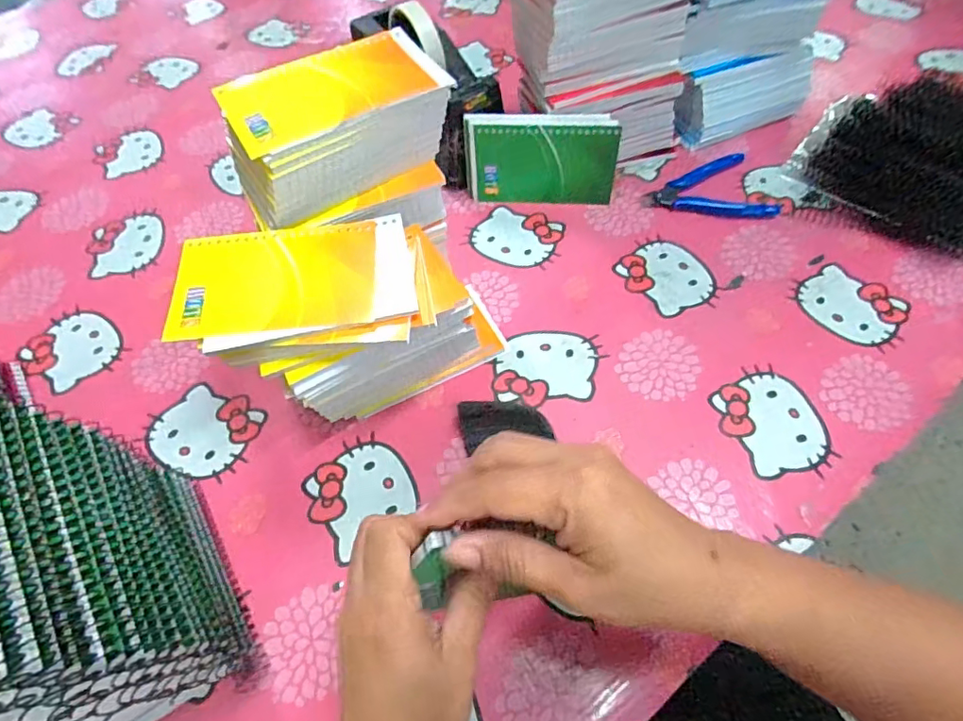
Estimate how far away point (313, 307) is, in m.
0.343
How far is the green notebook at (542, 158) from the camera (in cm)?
51.3
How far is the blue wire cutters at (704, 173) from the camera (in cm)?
53.1
